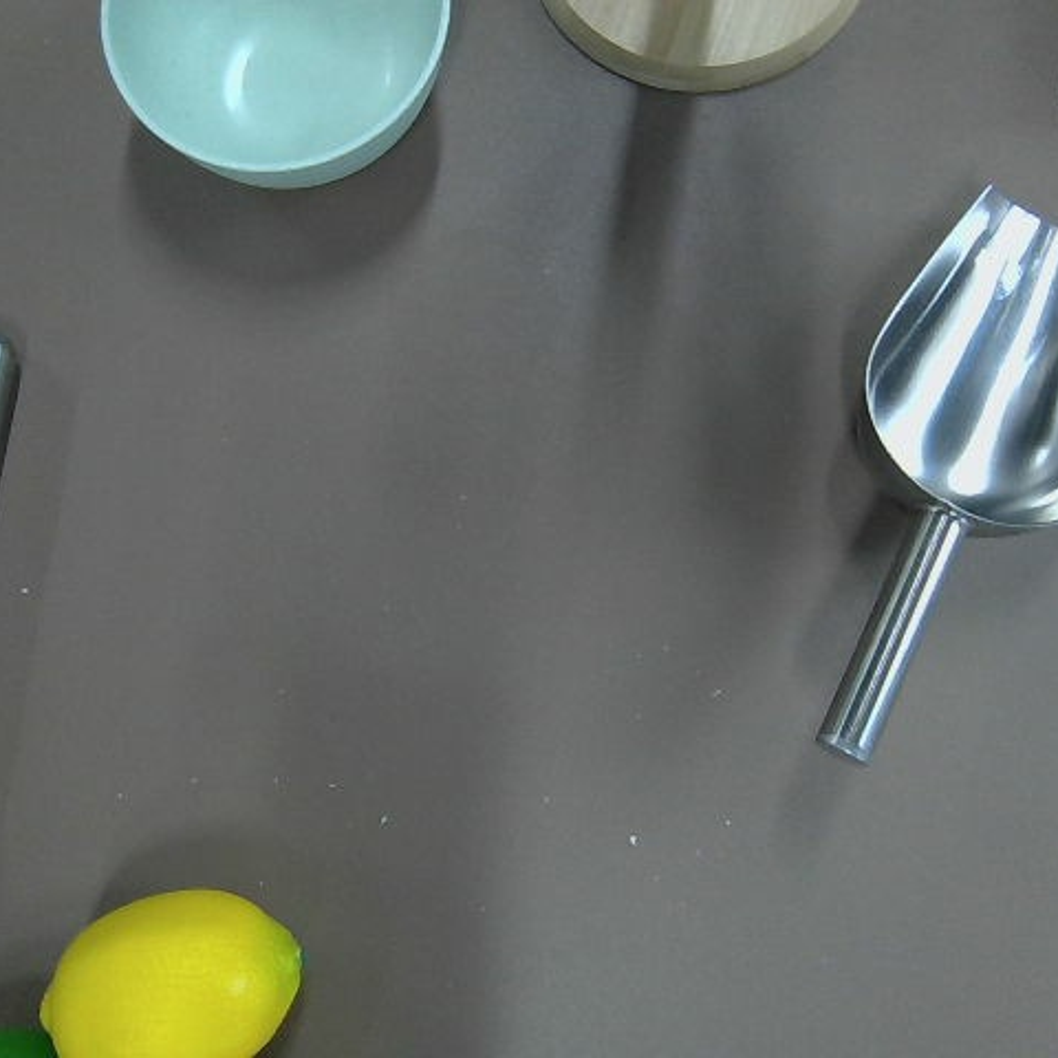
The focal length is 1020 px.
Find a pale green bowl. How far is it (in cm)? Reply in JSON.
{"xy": [281, 93], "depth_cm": 43.6}
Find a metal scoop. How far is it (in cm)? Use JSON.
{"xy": [1006, 358], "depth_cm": 38.9}
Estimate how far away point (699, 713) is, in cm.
39.9
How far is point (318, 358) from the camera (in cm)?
42.7
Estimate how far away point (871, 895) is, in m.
0.39
